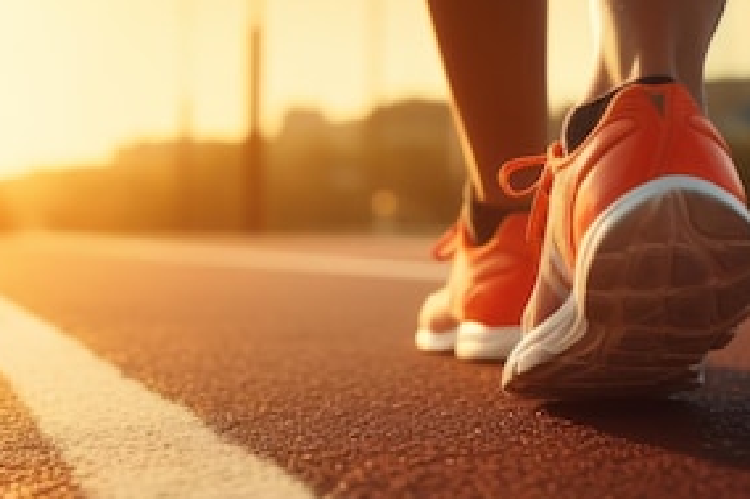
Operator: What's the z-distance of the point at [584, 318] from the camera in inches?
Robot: 44.9 inches
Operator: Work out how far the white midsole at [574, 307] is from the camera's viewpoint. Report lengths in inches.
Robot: 45.5 inches
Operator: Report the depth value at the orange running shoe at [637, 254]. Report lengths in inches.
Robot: 43.8 inches
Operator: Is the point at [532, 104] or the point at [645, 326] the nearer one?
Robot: the point at [645, 326]
